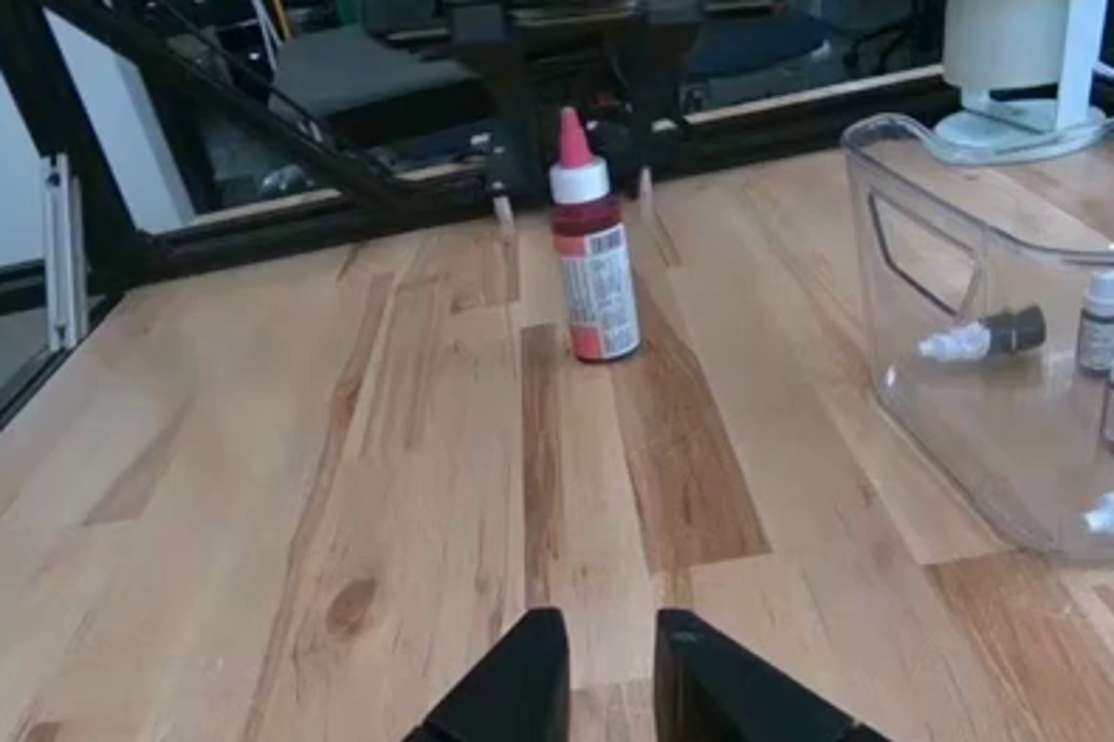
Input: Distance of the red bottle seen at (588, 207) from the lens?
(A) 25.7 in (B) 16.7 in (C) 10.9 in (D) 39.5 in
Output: (B)
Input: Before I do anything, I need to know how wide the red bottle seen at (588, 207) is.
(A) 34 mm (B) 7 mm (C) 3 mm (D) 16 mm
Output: (A)
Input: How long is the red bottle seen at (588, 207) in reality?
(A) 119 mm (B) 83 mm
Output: (A)
